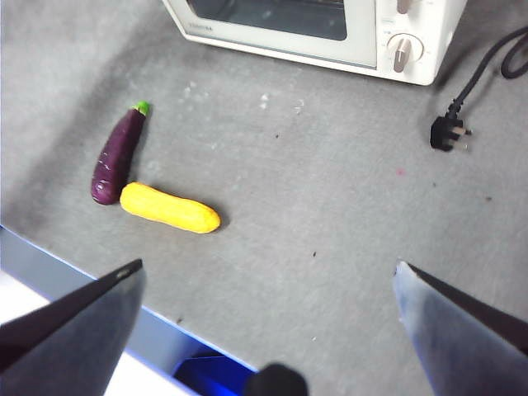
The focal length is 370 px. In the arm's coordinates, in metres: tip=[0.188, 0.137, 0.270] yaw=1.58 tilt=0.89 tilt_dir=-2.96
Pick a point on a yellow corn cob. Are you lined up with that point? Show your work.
Yellow corn cob: pixel (169, 208)
Spot straight below the gripper: (323, 353)
Error right in the image ≈ -0.168 m
Error up in the image ≈ 0.155 m
Image right, in the arm's axes = (cos(yaw), sin(yaw)) = (cos(1.58), sin(1.58)) = (-0.009, 1.000)
Image up, in the arm's axes = (-sin(yaw), cos(yaw)) = (-1.000, -0.009)
Move = error right * image right + error up * image up = -0.168 * (-0.009, 1.000) + 0.155 * (-1.000, -0.009) = (-0.153, -0.169) m
Goal = tip + move = (0.188, 0.137) + (-0.153, -0.169) = (0.035, -0.032) m
Length of the move = sqrt((-0.153)^2 + (-0.169)^2) = 0.228 m
Lined up (within 0.02 m)? 0.228 >= 0.02, so no
